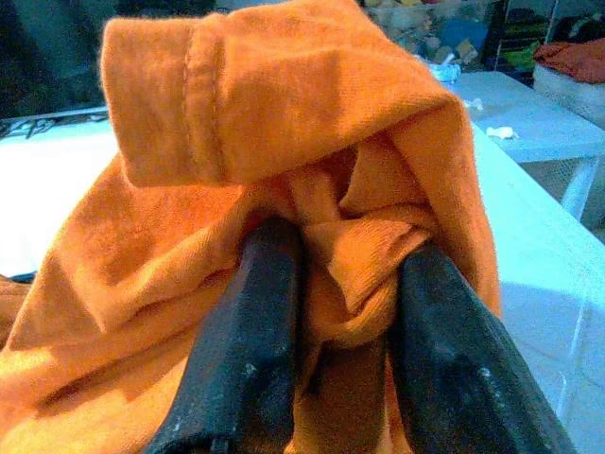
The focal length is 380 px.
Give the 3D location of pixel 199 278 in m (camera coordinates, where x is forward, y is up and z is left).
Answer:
(0.095, -0.014, 0.025)

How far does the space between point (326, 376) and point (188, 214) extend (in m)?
0.06

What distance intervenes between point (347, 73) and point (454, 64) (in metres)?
1.10

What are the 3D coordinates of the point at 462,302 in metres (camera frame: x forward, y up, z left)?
(0.064, -0.013, -0.027)

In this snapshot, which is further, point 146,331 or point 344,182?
point 146,331

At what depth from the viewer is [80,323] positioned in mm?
110

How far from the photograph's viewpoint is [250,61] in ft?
0.24

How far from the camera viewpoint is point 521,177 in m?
0.43

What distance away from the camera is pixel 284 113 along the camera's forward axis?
0.244ft

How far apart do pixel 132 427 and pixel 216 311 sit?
0.06 meters

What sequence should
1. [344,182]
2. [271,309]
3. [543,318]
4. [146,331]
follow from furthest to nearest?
[543,318] → [146,331] → [344,182] → [271,309]

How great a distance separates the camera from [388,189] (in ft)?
0.26

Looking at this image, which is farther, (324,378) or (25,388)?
(25,388)

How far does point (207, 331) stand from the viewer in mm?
64

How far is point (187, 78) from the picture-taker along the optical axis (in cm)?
7.1

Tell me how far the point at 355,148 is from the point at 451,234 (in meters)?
0.03

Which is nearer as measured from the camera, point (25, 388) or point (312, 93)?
point (312, 93)

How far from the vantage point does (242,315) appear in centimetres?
6.2

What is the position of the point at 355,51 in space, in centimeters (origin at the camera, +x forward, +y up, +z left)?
(7.7, 3.4, -1.1)

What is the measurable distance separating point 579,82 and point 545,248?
3.509 feet

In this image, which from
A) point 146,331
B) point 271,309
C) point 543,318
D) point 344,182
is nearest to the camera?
point 271,309

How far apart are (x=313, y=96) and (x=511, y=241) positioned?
12.76 inches

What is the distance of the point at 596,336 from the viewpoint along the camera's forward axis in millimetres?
256
